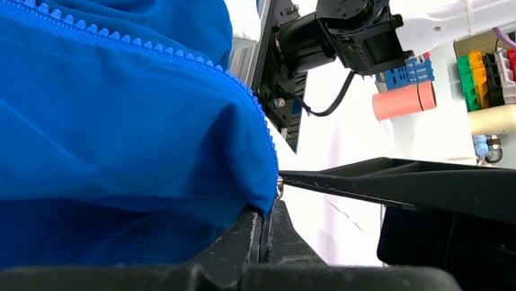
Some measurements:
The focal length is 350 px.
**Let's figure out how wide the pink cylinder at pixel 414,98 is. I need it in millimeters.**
It's about 57 millimeters across.

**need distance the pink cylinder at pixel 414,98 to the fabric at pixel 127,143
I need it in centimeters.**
Looks like 76 centimeters.

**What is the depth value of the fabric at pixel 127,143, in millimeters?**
Roughly 110 millimeters.

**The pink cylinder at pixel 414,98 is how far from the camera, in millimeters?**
778 millimeters, roughly.

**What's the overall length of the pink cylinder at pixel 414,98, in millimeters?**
Roughly 135 millimeters.

